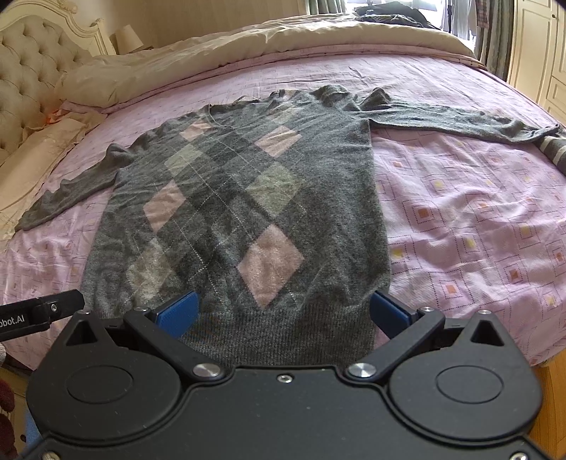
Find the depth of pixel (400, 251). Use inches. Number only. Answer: 9.0
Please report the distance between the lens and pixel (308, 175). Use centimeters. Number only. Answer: 30.4
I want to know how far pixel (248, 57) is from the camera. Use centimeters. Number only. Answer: 74.5
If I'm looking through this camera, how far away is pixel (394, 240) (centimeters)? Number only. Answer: 23.6
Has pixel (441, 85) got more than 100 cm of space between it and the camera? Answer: Nope
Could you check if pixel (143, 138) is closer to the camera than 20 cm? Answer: Nope
